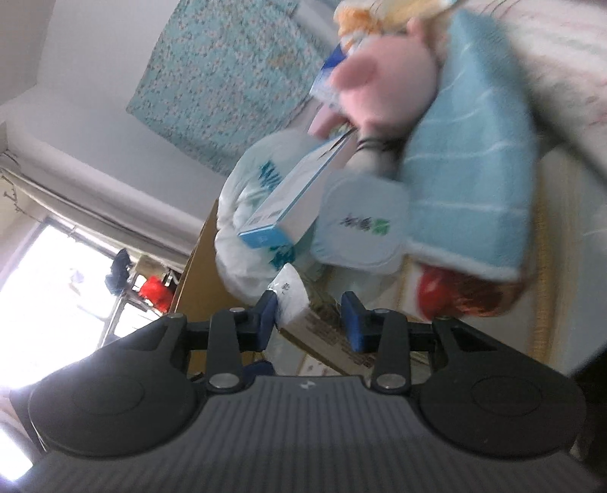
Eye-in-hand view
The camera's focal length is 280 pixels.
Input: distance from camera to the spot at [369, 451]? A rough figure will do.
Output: 0.04 metres
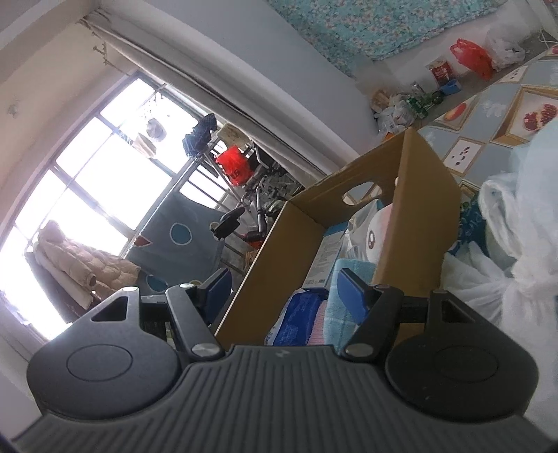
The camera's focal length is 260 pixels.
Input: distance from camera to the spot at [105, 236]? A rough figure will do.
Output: 2.17 metres
